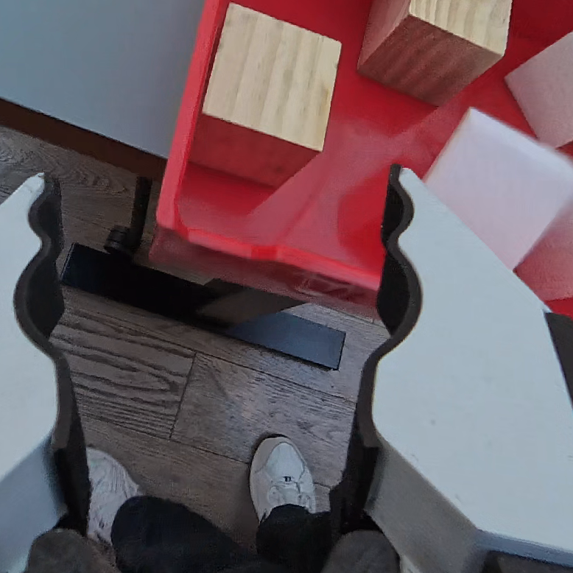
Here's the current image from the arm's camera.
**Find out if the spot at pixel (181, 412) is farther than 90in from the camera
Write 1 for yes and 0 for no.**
0

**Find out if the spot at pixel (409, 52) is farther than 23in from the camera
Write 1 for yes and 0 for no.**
0

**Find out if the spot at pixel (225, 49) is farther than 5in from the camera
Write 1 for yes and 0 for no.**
1

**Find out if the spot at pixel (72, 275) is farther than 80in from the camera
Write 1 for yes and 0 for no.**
0

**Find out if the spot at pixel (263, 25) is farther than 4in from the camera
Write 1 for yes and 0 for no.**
1

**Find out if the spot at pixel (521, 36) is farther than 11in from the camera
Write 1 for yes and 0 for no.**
1

